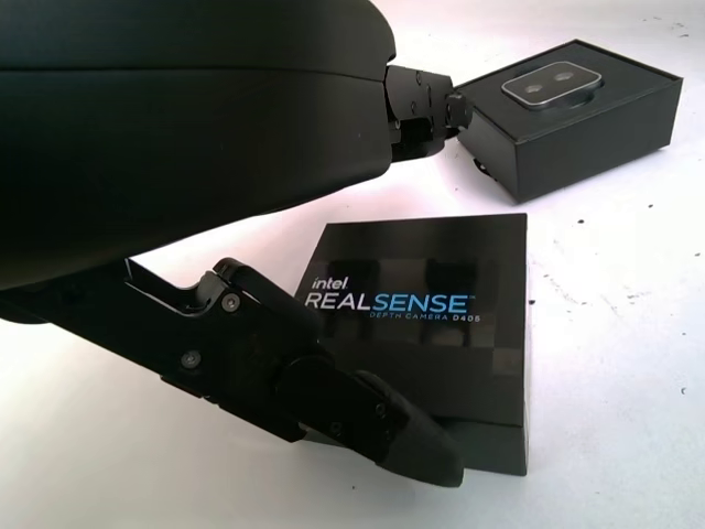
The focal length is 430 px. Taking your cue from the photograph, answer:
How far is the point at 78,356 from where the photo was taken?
239 mm

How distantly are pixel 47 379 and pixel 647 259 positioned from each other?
301mm

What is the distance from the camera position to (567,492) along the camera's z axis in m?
0.13

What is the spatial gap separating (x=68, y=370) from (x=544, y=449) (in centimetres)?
23.6

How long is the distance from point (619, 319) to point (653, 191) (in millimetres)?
79

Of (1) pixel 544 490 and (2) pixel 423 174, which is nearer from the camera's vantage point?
(1) pixel 544 490

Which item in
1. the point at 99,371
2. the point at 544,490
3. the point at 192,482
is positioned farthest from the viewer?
the point at 99,371

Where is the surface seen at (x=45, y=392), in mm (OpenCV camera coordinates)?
(-162, 70, 226)

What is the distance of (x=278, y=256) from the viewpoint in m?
0.25

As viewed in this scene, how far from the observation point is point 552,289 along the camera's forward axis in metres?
0.18

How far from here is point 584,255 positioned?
0.19m

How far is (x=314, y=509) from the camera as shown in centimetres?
14.9

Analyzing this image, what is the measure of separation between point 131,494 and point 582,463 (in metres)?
0.17

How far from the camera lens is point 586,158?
21.2 cm

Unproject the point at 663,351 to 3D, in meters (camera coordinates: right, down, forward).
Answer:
(0.110, 0.032, 0.151)

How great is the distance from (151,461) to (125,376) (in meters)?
0.06

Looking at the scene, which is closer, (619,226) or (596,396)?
(596,396)

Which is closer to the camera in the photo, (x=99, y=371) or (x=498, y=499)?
(x=498, y=499)

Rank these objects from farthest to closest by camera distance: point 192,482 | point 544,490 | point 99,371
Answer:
point 99,371
point 192,482
point 544,490

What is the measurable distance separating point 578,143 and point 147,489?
244mm

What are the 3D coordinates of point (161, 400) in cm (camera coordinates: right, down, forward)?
(-8.9, 6.6, 20.2)

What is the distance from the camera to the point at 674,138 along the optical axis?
22.4cm

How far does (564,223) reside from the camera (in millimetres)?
206
